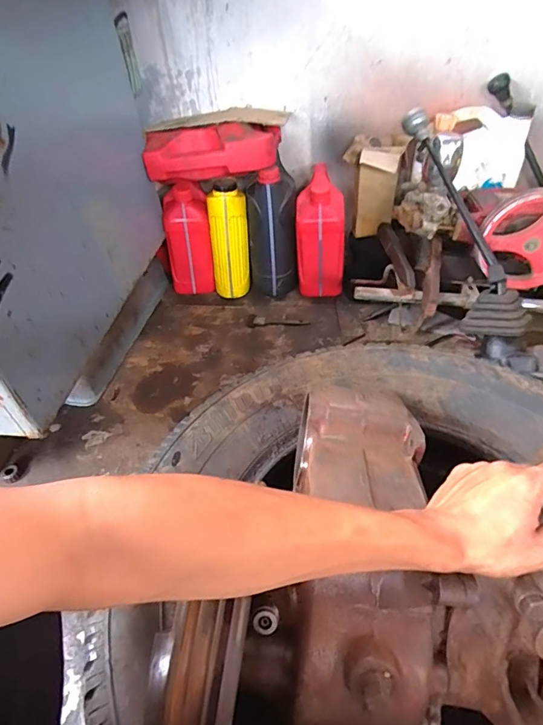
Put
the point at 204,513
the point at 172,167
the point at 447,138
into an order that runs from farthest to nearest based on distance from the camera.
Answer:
the point at 172,167 → the point at 447,138 → the point at 204,513

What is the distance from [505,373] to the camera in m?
0.661

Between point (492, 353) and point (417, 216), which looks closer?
point (492, 353)

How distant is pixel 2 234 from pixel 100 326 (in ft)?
0.848

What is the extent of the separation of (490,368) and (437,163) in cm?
44.1

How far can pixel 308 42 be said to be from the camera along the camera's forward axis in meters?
0.934

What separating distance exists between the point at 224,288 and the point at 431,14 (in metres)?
0.727

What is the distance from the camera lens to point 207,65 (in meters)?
1.008

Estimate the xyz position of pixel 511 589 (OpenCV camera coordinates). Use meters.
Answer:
(0.193, 0.183, 0.354)

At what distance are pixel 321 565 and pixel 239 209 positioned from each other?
883 millimetres

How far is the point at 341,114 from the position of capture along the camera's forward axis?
3.344 ft

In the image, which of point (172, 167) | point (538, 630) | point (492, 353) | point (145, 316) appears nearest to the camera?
point (538, 630)

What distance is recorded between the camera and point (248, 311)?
1140 millimetres

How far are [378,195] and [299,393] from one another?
0.612m

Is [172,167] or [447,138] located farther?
[172,167]

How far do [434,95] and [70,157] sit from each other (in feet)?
2.533

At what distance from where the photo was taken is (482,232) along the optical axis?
845mm

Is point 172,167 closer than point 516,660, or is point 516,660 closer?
point 516,660

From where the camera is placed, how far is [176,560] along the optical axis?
25.3 cm

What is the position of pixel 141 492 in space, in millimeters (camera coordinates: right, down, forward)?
(-74, 74, 251)

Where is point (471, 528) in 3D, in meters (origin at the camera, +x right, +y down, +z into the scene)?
(0.148, 0.122, 0.324)

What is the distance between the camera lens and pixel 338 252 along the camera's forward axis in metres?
1.049

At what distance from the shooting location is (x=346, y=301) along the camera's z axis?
1121 millimetres
